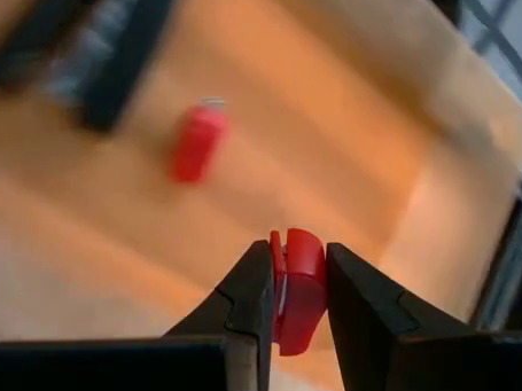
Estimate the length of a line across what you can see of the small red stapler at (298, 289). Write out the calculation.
True size: about 3.6 cm
Endpoints: (296, 228), (301, 353)
Size in pixels = sqrt((301 - 296)^2 + (353 - 228)^2) = 125 px
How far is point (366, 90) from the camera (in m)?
0.250
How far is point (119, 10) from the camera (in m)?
0.158
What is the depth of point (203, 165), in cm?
18.9
